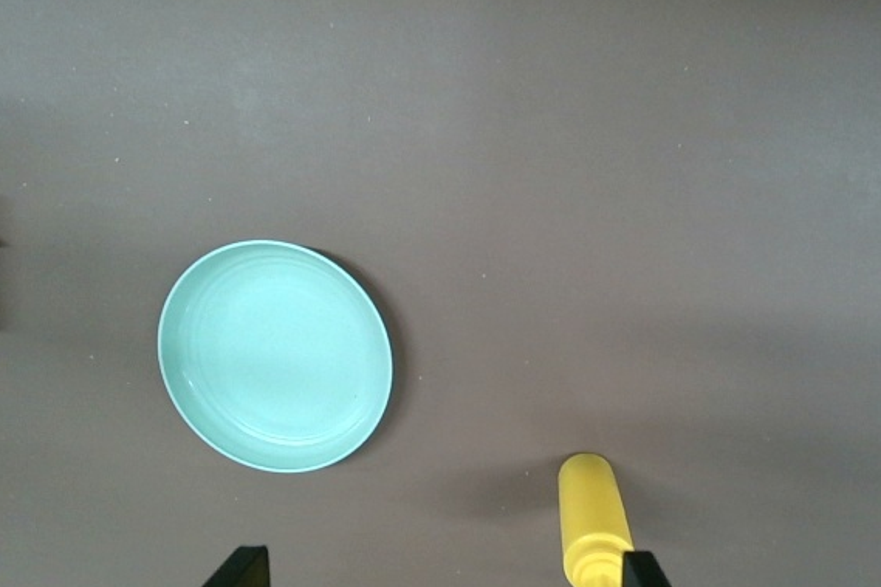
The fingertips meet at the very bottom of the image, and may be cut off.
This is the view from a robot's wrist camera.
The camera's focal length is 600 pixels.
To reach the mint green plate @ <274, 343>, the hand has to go left.
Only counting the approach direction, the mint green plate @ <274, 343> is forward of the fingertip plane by 35.0cm.
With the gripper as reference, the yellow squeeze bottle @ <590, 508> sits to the right.
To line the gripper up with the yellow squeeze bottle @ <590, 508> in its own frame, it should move 8.0cm right and 7.5cm down.
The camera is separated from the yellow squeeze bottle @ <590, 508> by 39.6cm.
